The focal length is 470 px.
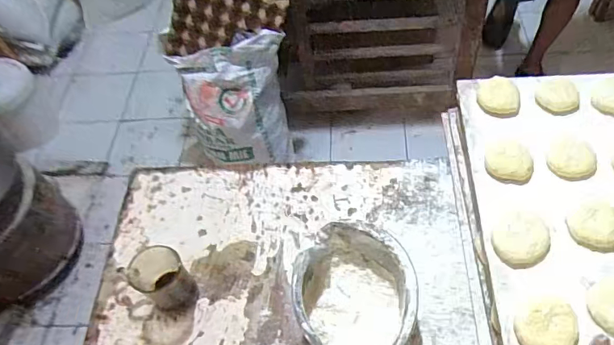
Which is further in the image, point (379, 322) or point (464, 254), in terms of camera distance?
point (464, 254)

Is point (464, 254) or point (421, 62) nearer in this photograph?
point (464, 254)

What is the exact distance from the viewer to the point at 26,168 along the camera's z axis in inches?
65.40

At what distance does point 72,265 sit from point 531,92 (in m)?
1.76

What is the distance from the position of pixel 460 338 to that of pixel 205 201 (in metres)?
0.47

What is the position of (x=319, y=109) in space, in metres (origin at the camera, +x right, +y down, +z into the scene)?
(0.058, -0.261, 1.998)

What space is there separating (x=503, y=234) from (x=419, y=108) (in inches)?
59.73

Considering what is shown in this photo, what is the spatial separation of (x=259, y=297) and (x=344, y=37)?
55.84 inches

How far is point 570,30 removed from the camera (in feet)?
8.11

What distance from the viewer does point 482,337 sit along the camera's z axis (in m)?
0.61

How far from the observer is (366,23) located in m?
1.90

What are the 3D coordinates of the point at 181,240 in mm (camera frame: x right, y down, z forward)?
(-198, 111, 774)

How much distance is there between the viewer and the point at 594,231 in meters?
0.57

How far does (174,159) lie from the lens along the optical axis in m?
2.23

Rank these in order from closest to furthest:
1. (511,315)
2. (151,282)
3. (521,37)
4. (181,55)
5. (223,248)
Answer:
(511,315) < (151,282) < (223,248) < (181,55) < (521,37)

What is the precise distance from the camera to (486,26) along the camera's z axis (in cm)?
223.0

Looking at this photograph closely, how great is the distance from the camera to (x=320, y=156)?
2042mm

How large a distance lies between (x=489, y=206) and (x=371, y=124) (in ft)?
4.76

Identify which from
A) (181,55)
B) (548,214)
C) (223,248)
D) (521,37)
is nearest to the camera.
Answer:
(548,214)

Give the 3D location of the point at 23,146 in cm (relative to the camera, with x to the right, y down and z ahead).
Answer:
(-115.2, -10.0, 207.8)

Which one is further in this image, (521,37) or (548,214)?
(521,37)

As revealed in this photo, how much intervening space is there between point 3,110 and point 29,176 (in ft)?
1.76

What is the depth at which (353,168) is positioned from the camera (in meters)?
0.82
